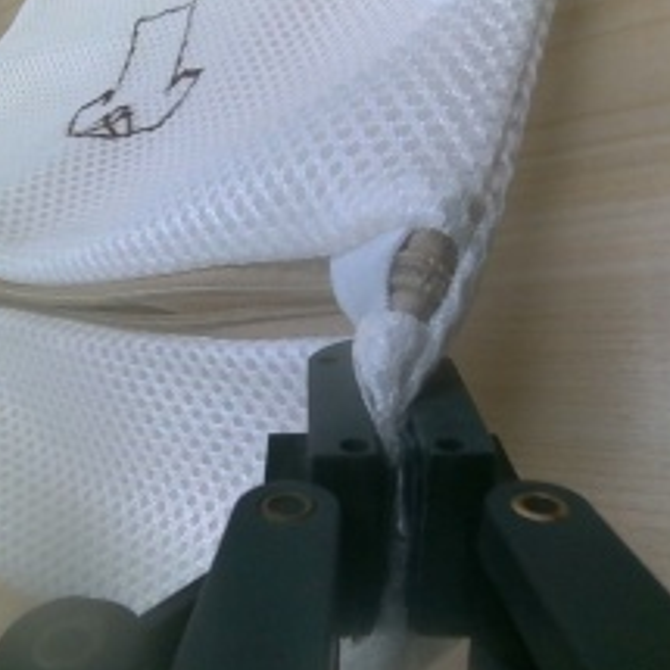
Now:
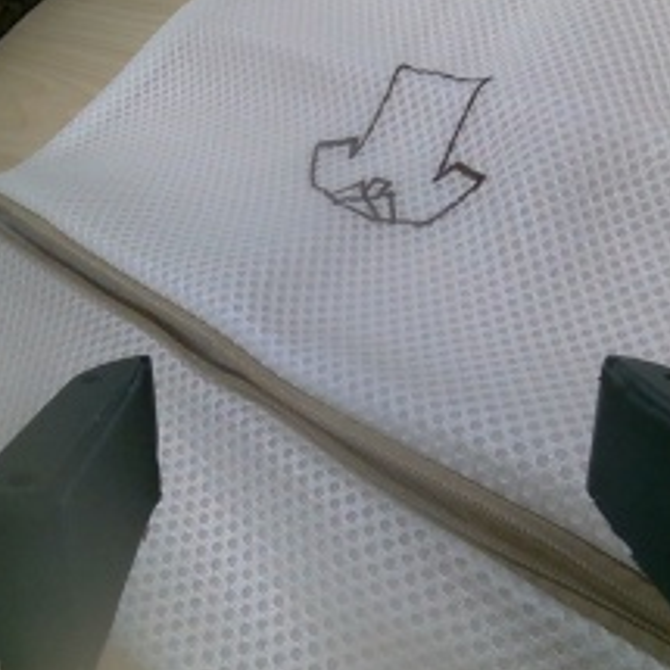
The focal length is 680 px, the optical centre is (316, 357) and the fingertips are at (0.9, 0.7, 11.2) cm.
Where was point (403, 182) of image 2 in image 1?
[139, 102]
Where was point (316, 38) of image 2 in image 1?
[76, 29]
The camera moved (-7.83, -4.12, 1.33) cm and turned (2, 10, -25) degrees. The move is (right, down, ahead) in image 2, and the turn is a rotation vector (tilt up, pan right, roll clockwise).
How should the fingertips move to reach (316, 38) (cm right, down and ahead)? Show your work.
Match in image 1: (76, 29)
Lens distortion: small
Corrected for the turn = (76, 29) rotated by (-2, -10, 25) degrees = (112, -60)
Disparity in x = 112 - 316 = -204 px
Pixels from centre = 112 - 316 = -204 px
Depth = (focal length × move right - pixels from centre × move ahead) / disparity = (680 × (-7.83) - (-204) × 1.33) / (-204) = (-5324.4 - (-271.32)) / (-204) = -5053.08 / (-204) = 24.8 cm
Right of the camera = (x - centre x) × depth / focal length = (316 - 316) × 24.8 / 680 = 0.0 cm
Down from the camera = (y - centre y) × depth / focal length = (38 - 357) × 24.8 / 680 = -11.6 cm
From the fingertips = (right, down, depth) - fingertips = (0.0, -11.6, 24.8) - (0.9, 0.7, 11.2) = (-0.9, -12.3, 13.6) cm
Would closing now pinch that exact spot? no
